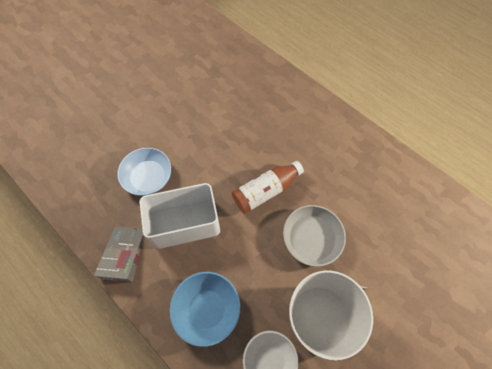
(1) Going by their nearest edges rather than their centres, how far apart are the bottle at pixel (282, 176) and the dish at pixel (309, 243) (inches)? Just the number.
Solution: 2.0
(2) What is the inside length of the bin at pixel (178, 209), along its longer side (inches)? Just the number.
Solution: 5.2
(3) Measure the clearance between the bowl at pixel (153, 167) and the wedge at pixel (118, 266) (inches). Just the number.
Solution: 2.7
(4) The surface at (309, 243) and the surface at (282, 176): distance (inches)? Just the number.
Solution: 5.7
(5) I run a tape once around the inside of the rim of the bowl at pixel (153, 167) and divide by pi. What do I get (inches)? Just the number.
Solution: 4.3
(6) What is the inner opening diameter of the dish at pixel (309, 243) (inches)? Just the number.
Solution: 4.6
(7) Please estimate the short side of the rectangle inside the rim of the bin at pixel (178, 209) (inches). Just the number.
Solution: 3.1
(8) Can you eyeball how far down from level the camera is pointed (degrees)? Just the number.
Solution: 66
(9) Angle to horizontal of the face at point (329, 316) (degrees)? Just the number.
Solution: 0
